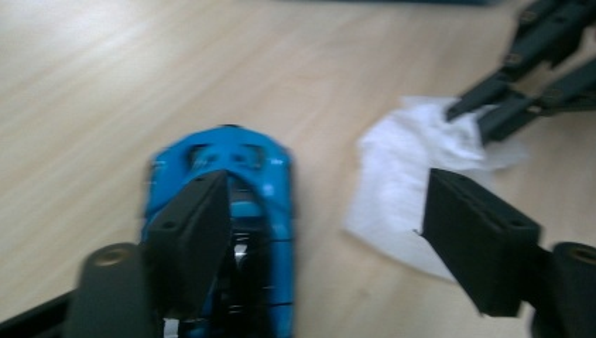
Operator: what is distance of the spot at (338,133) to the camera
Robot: about 182 millimeters
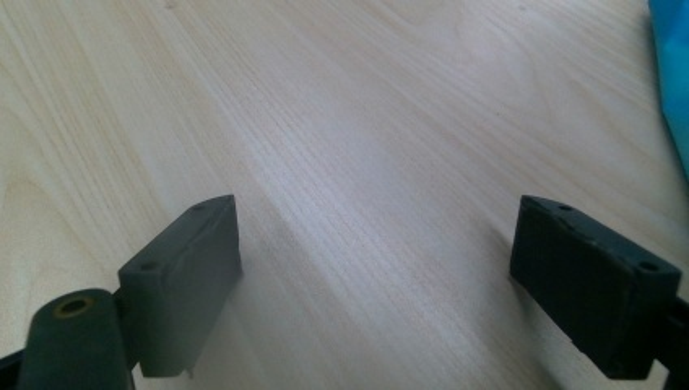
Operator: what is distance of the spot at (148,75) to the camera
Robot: about 141 millimeters
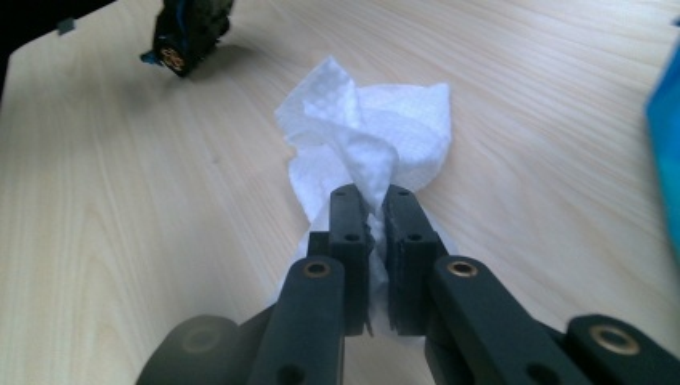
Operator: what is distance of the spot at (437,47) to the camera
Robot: about 222 millimeters
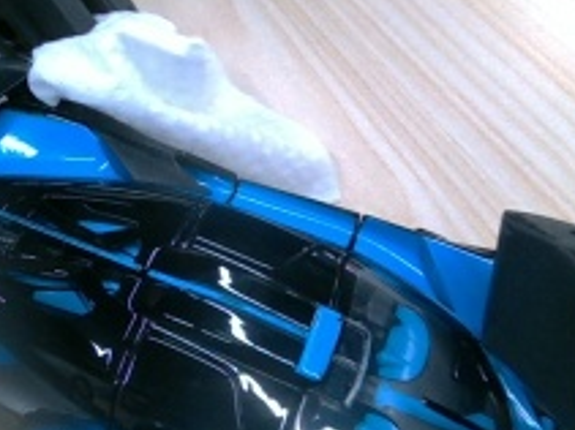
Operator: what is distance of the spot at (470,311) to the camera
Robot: about 107 millimeters
